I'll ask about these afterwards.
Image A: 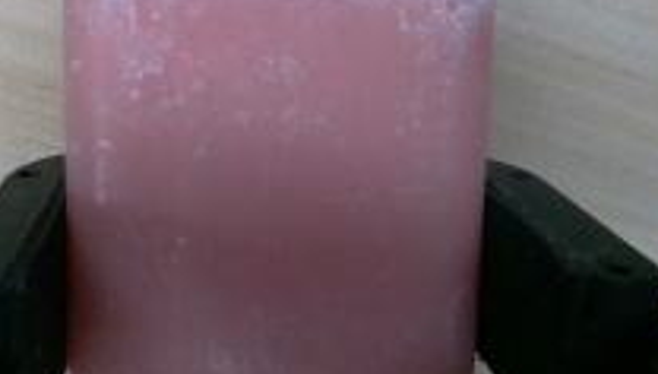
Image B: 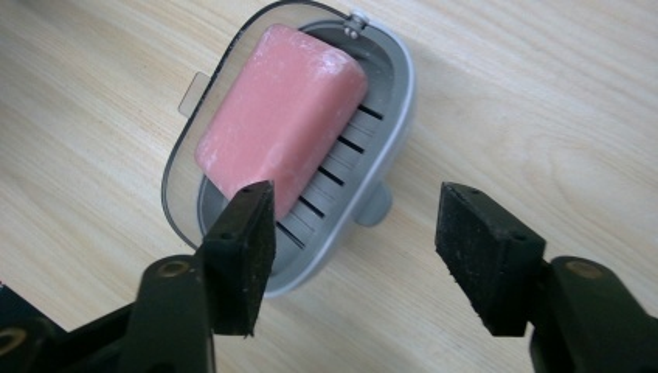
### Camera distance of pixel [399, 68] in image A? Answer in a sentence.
Seen from the camera, pixel [399, 68] in image A lies at a depth of 7.4 cm.

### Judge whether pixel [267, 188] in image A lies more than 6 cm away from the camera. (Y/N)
Y

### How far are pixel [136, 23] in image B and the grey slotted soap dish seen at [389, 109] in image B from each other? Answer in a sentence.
The direct distance between pixel [136, 23] in image B and the grey slotted soap dish seen at [389, 109] in image B works out to 17.4 cm.

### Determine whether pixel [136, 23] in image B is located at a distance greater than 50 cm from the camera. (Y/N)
N

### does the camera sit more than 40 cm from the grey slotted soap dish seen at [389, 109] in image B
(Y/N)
N

